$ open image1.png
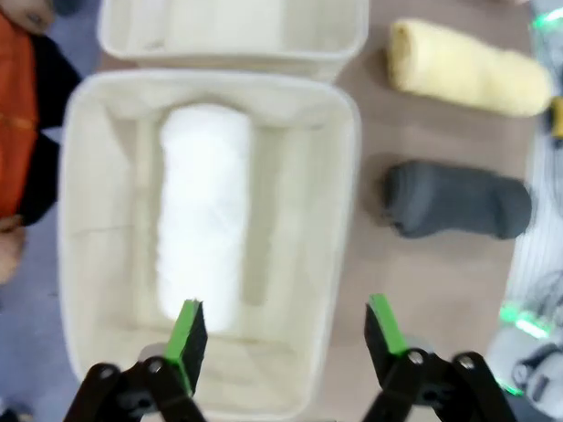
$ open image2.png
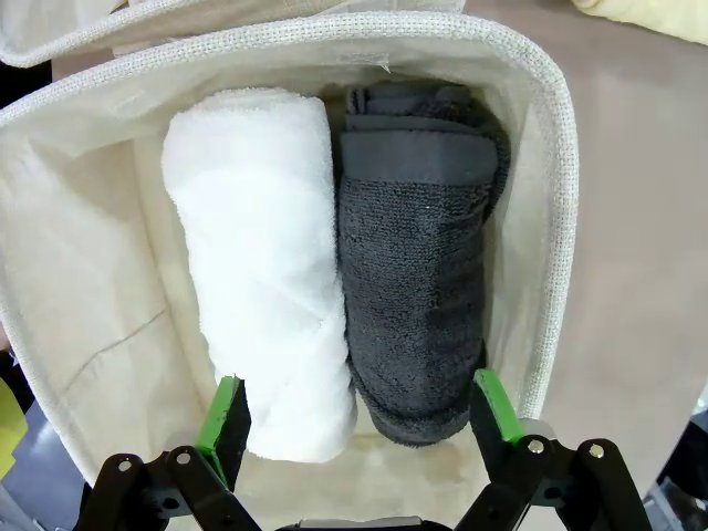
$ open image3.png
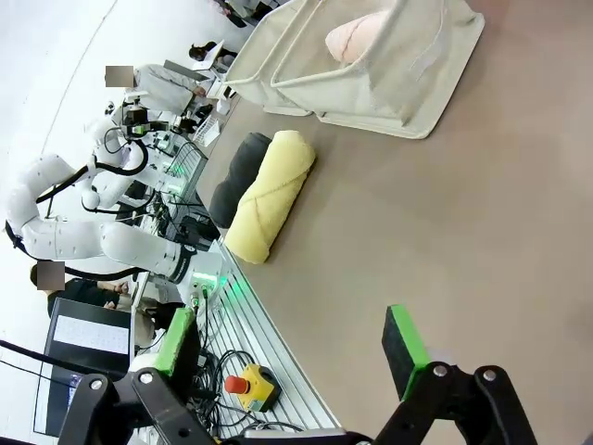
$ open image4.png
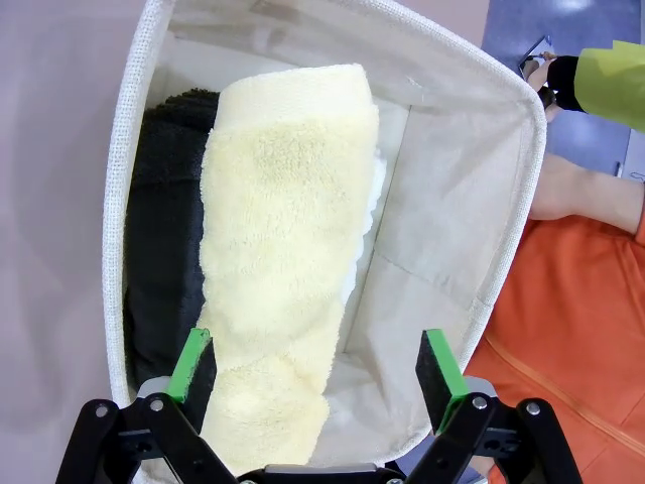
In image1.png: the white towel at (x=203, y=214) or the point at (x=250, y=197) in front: the white towel at (x=203, y=214)
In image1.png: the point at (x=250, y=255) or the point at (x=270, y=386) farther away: the point at (x=250, y=255)
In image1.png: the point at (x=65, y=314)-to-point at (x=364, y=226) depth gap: 14 centimetres
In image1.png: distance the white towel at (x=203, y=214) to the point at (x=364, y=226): 19 centimetres
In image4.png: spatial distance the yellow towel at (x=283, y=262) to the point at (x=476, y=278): 15 centimetres
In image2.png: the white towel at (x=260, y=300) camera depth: 18 centimetres
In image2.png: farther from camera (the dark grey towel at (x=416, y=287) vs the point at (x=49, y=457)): the point at (x=49, y=457)
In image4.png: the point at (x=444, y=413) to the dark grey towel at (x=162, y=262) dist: 16 centimetres
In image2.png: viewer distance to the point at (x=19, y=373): 116 centimetres
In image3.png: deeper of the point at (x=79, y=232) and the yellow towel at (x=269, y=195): the point at (x=79, y=232)
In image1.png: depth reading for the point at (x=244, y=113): 30 centimetres
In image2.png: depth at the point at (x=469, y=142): 14 centimetres
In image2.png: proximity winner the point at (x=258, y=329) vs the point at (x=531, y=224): the point at (x=531, y=224)
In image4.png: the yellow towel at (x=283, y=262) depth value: 15 centimetres
